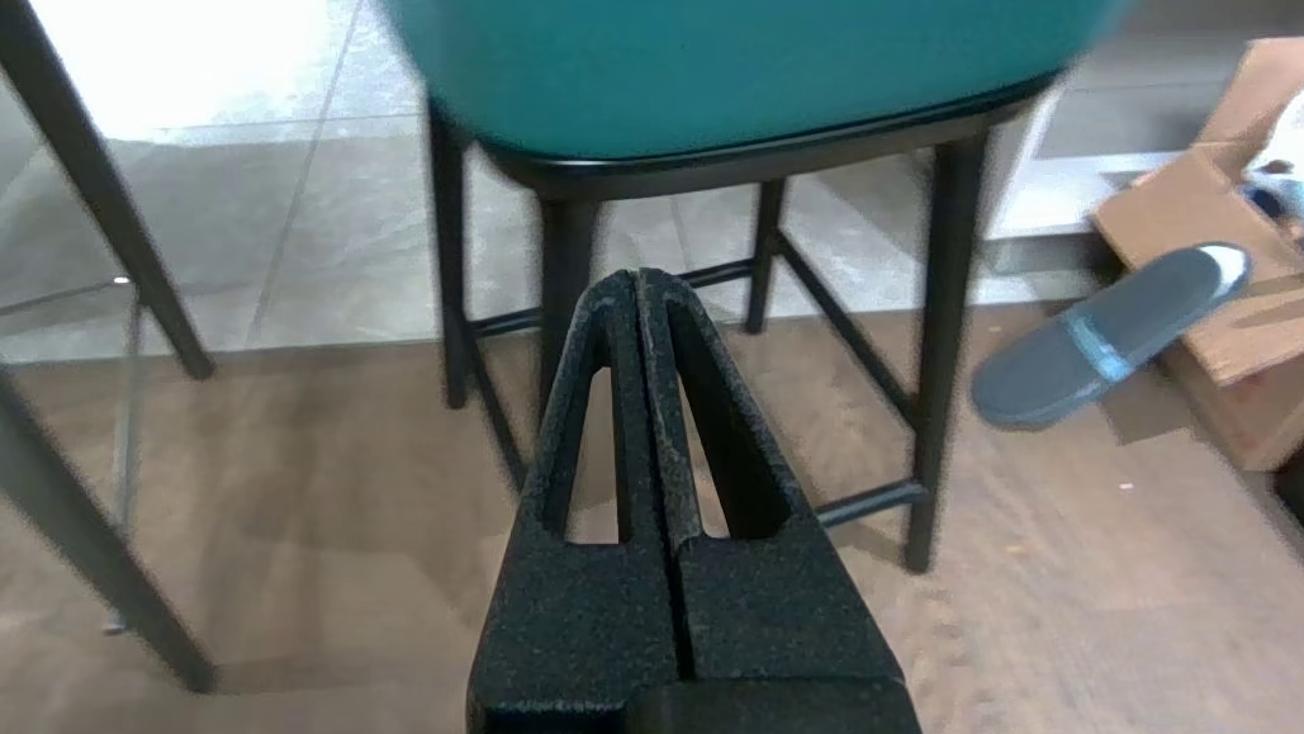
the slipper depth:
34.3 in
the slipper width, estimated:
3.8 in
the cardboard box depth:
33.6 in
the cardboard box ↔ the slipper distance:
6.2 in
